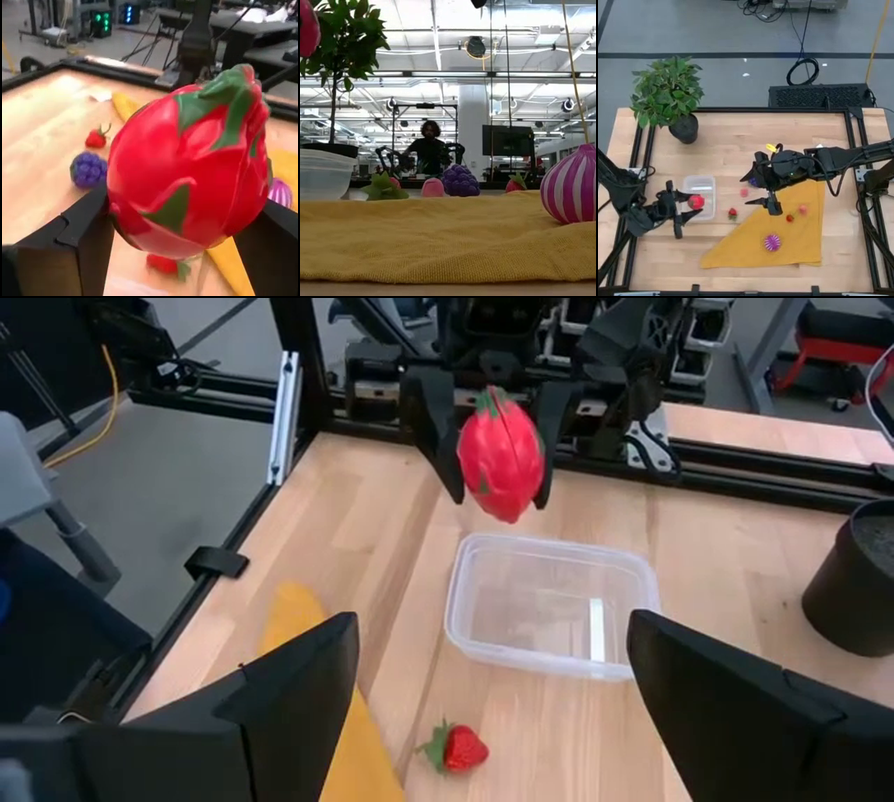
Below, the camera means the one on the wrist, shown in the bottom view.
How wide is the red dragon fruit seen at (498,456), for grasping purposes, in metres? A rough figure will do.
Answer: 0.05 m.
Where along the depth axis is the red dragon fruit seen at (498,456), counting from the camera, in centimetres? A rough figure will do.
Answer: 23 cm.
